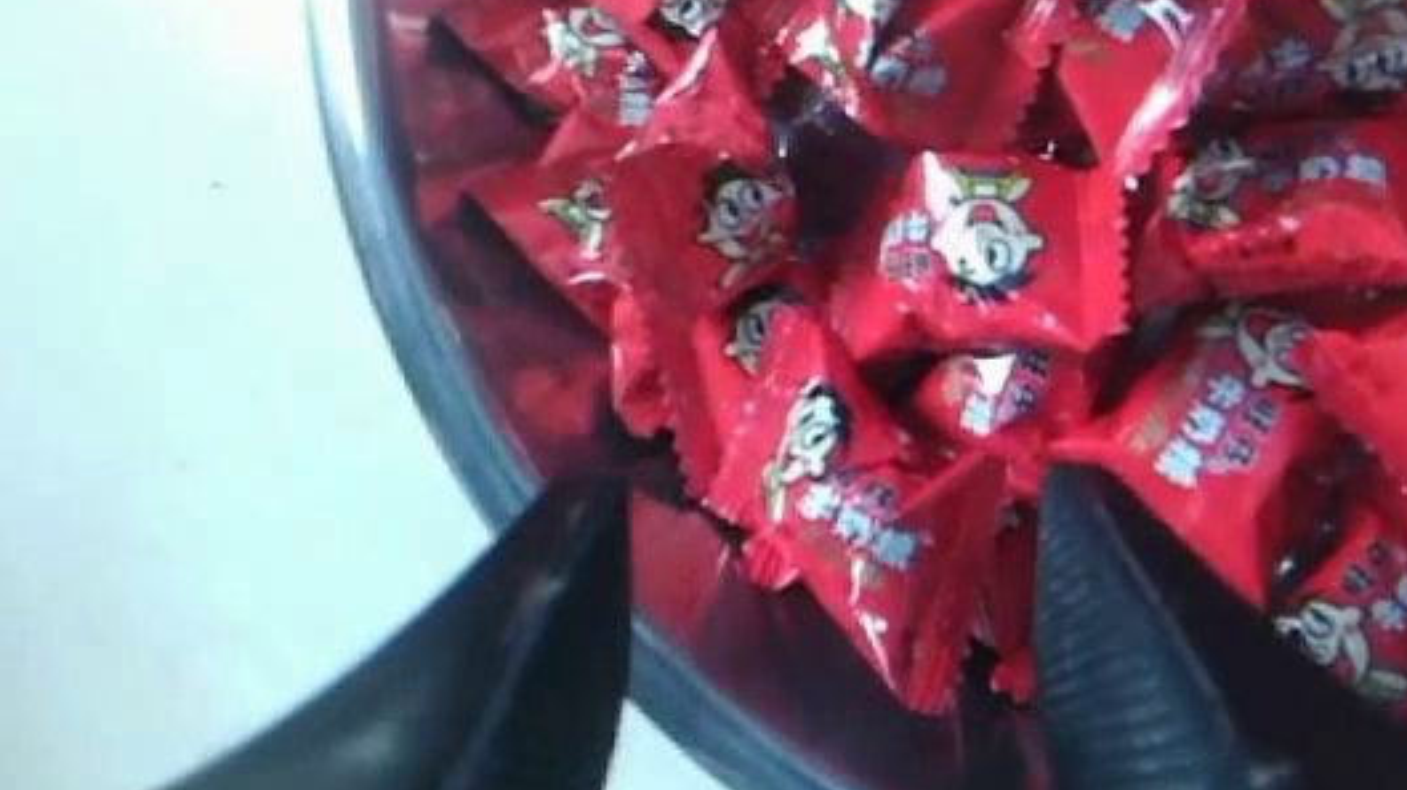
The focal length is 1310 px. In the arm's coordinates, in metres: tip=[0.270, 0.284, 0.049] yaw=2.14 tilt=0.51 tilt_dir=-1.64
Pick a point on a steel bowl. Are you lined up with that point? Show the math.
Steel bowl: at (397, 267)
Going straight down, the gripper lands at: (953, 467)
Offset right in the image ≈ -0.071 m
Offset up in the image ≈ 0.021 m
Image right, in the arm's axes = (cos(yaw), sin(yaw)) = (cos(2.14), sin(2.14)) = (-0.539, 0.842)
Image up, in the arm's axes = (-sin(yaw), cos(yaw)) = (-0.842, -0.539)
Move = offset right × image right + offset up × image up = -0.071 × (-0.539, 0.842) + 0.021 × (-0.842, -0.539) = (0.021, -0.071) m
New position = tip + move = (0.270, 0.284) + (0.021, -0.071) = (0.291, 0.213) m
Length of the move = √(0.021² + (-0.071)²) = 0.074 m
Lined up (within 0.02 m)? 0.074 ≥ 0.02, so no
